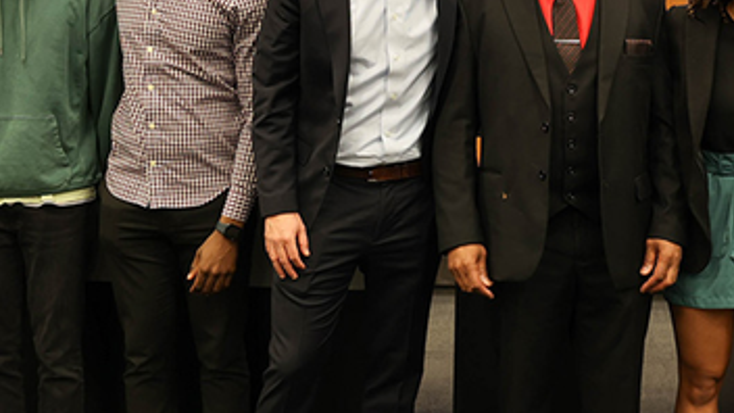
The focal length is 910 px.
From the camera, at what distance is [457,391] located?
2741 millimetres

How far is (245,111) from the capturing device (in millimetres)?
2341

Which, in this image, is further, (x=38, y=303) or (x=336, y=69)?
(x=38, y=303)

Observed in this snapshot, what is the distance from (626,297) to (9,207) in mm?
1570

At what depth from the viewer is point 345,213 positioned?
2.19 meters

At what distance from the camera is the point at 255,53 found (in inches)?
88.6

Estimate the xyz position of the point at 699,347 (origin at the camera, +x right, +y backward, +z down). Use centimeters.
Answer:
(80, -214, 34)

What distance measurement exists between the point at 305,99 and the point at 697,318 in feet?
3.51

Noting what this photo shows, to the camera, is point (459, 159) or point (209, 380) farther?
point (209, 380)

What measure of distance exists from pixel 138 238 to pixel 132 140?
0.25m

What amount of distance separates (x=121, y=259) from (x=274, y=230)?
1.60ft

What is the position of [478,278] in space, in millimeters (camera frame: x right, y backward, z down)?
(261, -2116, 166)

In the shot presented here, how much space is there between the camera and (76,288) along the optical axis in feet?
8.23

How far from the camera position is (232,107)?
7.70 ft

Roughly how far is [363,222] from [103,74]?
81cm

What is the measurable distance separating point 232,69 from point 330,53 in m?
0.34

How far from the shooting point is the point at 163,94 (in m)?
2.30

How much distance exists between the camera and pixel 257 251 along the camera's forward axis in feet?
8.25

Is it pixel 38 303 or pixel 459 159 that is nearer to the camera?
pixel 459 159

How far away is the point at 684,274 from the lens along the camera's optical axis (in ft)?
6.94

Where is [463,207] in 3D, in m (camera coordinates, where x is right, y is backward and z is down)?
(0.23, -2.10, 0.00)
